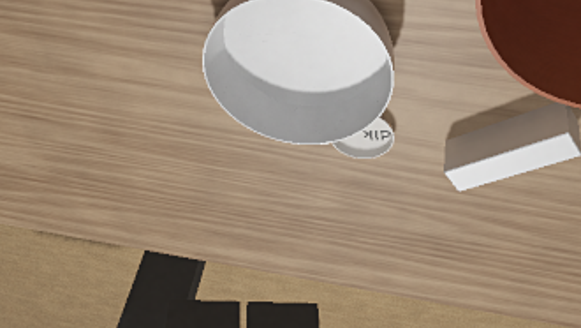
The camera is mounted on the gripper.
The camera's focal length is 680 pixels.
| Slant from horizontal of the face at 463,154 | 90 degrees |
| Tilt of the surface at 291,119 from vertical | 12 degrees |
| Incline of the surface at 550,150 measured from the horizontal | 1 degree |
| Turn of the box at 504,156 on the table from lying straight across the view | 37 degrees |
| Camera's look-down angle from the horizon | 41 degrees |
